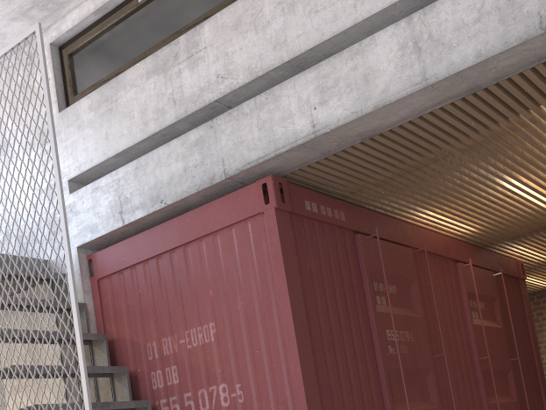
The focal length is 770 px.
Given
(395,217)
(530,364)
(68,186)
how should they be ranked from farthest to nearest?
(530,364) → (395,217) → (68,186)

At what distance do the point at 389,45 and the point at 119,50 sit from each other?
251 centimetres

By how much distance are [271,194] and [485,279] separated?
3567mm

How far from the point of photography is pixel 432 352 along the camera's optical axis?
652cm

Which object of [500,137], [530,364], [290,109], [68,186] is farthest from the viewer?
[530,364]

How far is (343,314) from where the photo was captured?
18.2 ft

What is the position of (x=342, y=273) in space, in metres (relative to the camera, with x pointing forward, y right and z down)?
(5.71, 0.51, 0.50)

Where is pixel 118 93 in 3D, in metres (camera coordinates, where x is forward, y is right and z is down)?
(6.19, -1.17, -0.82)

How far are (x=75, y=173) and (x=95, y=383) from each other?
1686 millimetres

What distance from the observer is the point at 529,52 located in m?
4.37

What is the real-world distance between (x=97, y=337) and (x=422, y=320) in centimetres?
269

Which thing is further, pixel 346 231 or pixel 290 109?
pixel 346 231

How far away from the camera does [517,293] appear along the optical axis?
28.7ft

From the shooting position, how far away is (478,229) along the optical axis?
766 cm

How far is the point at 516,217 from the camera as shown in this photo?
7.46 m

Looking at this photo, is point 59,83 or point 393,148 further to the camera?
point 59,83

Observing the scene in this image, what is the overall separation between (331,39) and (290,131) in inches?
23.6

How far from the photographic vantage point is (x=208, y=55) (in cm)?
567

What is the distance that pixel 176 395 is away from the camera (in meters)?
5.51

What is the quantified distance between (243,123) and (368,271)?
59.2 inches

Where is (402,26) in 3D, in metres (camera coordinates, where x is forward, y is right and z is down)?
(4.72, 0.75, -1.00)

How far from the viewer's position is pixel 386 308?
19.8ft

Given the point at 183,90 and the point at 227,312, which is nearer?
the point at 227,312
